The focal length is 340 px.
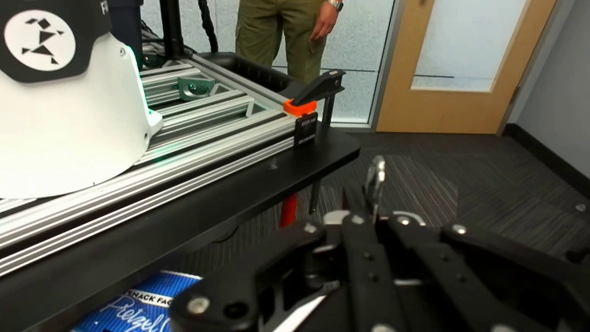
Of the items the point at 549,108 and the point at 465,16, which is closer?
the point at 465,16

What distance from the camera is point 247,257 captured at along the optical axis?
0.104m

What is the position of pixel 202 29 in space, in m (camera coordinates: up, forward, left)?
(0.774, 1.902, 0.530)

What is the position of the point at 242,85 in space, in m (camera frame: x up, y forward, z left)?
(0.118, 0.488, 0.079)

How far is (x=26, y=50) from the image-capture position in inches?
8.37

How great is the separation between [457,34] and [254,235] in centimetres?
172.1

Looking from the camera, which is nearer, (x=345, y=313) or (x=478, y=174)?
(x=345, y=313)

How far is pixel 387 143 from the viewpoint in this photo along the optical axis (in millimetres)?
2212

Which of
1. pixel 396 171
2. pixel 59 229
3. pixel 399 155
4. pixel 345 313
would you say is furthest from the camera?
pixel 399 155

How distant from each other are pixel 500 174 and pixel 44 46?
88.50 inches

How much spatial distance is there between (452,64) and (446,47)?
0.422 feet

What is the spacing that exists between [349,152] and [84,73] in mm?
288

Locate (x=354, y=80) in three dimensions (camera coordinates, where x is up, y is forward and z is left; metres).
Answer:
(0.567, 2.203, -0.373)

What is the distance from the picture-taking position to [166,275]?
1.006ft

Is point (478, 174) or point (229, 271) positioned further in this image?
point (478, 174)

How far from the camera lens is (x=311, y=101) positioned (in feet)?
1.412

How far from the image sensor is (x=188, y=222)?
0.302 metres

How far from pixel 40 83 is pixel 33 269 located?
135mm

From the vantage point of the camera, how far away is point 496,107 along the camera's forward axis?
233.0 cm

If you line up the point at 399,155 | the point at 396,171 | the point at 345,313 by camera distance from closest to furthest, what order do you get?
the point at 345,313 → the point at 396,171 → the point at 399,155

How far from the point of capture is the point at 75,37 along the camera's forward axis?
0.752ft

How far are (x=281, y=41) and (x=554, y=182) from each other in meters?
1.766

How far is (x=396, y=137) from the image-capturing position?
2296mm
